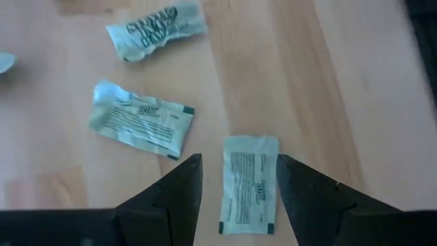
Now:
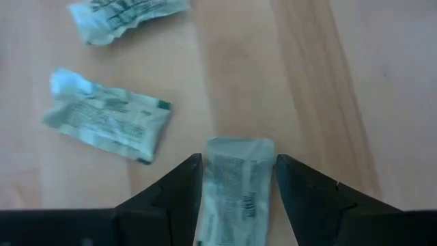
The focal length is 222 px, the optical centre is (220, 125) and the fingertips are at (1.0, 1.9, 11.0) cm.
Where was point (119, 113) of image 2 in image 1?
[151, 117]
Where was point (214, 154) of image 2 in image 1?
[230, 150]
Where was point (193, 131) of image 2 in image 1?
[213, 131]
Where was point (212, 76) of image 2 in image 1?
[227, 86]
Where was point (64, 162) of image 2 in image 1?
[104, 159]
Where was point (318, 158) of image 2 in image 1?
[314, 154]
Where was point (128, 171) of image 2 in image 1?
[159, 166]
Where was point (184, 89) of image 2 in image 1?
[205, 96]
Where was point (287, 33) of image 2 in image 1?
[286, 50]
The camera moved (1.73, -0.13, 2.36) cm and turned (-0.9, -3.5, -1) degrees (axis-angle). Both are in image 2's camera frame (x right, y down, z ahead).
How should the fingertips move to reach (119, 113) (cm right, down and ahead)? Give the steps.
Match in image 1: (151, 117)
Lens distortion: small
Corrected for the turn = (151, 117) rotated by (0.9, 3.5, 1) degrees = (166, 113)
Disparity in x = 166 - 119 = 47 px
Pixels from centre = 166 - 220 = -54 px
Depth = (focal length * move right - pixels from centre * move ahead) / disparity = (222 * 1.73 - (-54) * 2.36) / 47 = (384.06 - (-127.44)) / 47 = 511.5 / 47 = 10.9 cm
Right of the camera = (x - centre x) * depth / focal length = (119 - 220) * 10.9 / 222 = -5.0 cm
Down from the camera = (y - centre y) * depth / focal length = (113 - 125) * 10.9 / 222 = -0.6 cm
Offset = (right, down, depth) - fingertips = (-5.0, -0.6, 10.9) - (1.0, 1.9, 11.0) = (-6.0, -2.5, -0.1) cm
Between the fingers? no
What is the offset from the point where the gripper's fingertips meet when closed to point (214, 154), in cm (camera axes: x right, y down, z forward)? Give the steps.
Match in image 1: (230, 150)
Lens distortion: small
Corrected for the turn = (230, 150) rotated by (0.9, 3.5, 1) degrees = (243, 147)
Disparity in x = 243 - 214 = 29 px
Pixels from centre = 243 - 220 = 23 px
Depth = (focal length * move right - pixels from centre * move ahead) / disparity = (222 * 1.73 - 23 * 2.36) / 29 = (384.06 - 54.28) / 29 = 329.78 / 29 = 11.4 cm
Right of the camera = (x - centre x) * depth / focal length = (214 - 220) * 11.4 / 222 = -0.3 cm
Down from the camera = (y - centre y) * depth / focal length = (154 - 125) * 11.4 / 222 = 1.5 cm
Offset = (right, down, depth) - fingertips = (-0.3, 1.5, 11.4) - (1.0, 1.9, 11.0) = (-1.3, -0.4, 0.4) cm
Between the fingers? maybe
